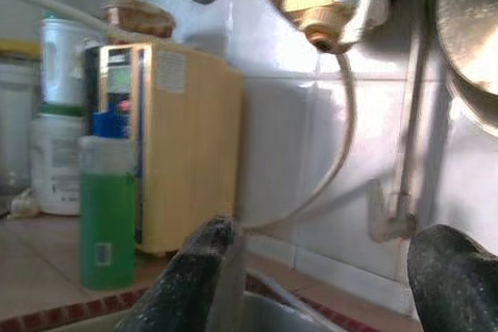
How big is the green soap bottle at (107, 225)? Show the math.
Actual size ≈ 19.9 cm
Edge pixels: (107, 111), (107, 288)
Size in pixels = 288 - 111 = 177 px
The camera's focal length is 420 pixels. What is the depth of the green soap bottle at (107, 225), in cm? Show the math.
Depth = focal length · actual size / size in pixels = 420 · 19.9 / 177 = 47.2 cm
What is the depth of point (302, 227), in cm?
60.3
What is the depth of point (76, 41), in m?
0.707
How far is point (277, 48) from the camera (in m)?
0.612
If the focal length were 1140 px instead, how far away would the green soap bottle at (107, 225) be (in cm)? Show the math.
Depth = focal length · actual size / size in pixels = 1140 · 19.9 / 177 = 128.2 cm
